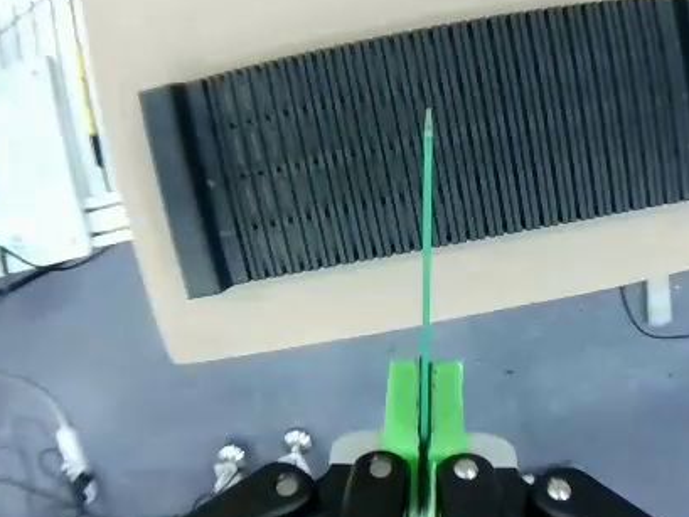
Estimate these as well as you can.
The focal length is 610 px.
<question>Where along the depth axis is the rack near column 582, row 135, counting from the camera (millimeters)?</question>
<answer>about 457 mm</answer>
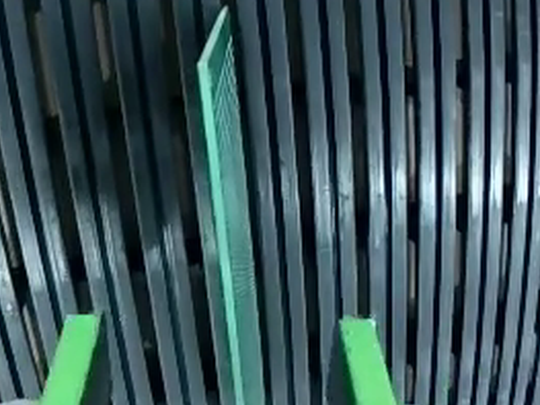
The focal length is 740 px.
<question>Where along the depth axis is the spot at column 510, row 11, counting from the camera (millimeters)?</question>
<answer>about 198 mm</answer>
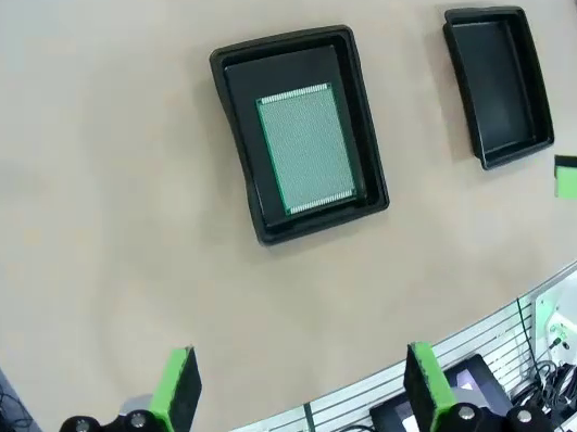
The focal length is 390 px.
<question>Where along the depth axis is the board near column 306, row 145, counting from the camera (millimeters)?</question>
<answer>about 393 mm</answer>
